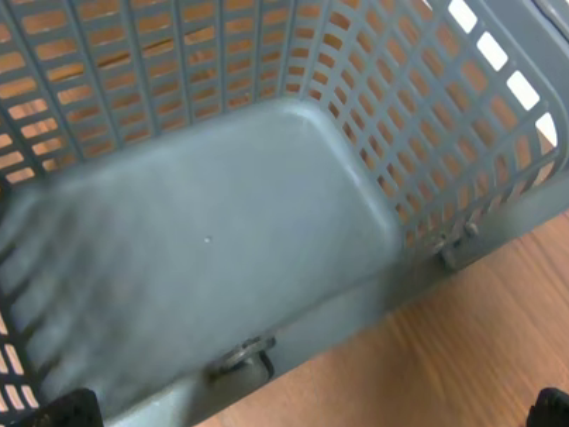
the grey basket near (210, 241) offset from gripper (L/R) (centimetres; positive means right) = -9.9
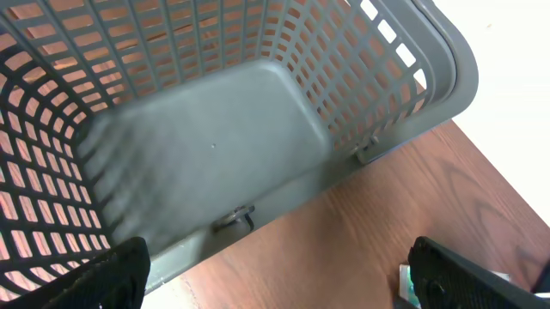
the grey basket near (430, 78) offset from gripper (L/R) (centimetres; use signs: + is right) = 15.2
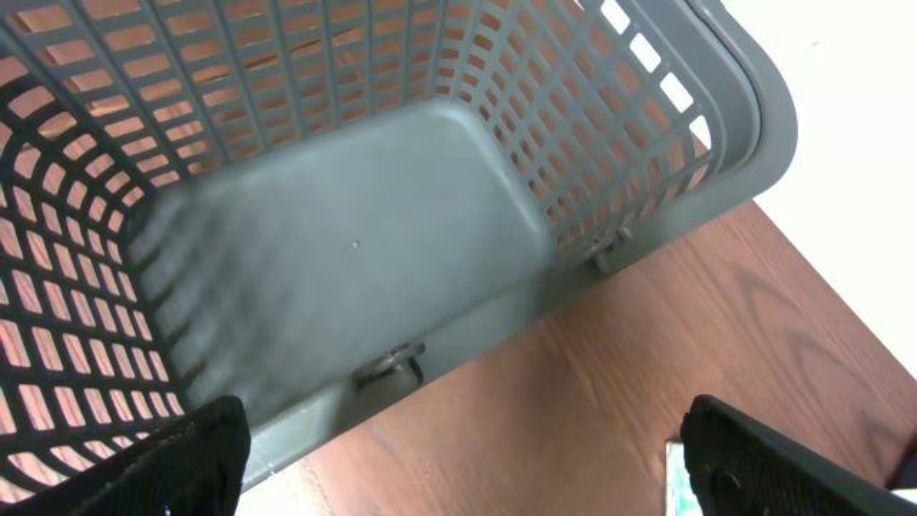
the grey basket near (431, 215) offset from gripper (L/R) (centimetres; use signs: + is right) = -3.0
